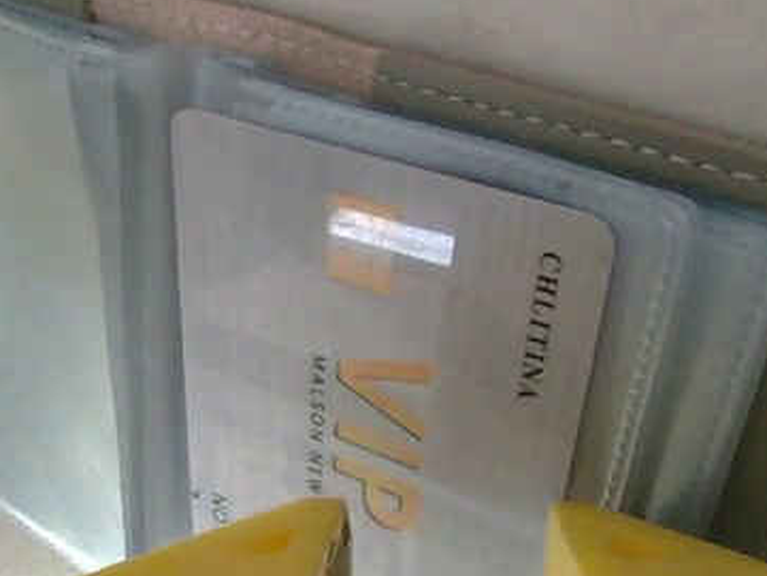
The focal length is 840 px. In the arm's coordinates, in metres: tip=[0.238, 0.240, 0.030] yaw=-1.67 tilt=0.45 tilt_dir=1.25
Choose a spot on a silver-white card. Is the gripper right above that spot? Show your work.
Silver-white card: pixel (390, 318)
Where the gripper would land: (479, 494)
Error right in the image ≈ -0.011 m
Error up in the image ≈ 0.021 m
Image right, in the arm's axes = (cos(yaw), sin(yaw)) = (cos(-1.67), sin(-1.67)) = (-0.099, -0.995)
Image up, in the arm's axes = (-sin(yaw), cos(yaw)) = (0.995, -0.099)
Move = error right × image right + error up × image up = -0.011 × (-0.099, -0.995) + 0.021 × (0.995, -0.099) = (0.022, 0.009) m
Target = tip + move = (0.238, 0.240) + (0.022, 0.009) = (0.260, 0.249) m
Distance to move = √(0.022² + 0.009²) = 0.024 m
Lined up (within 0.02 m)? 0.024 ≥ 0.02, so no
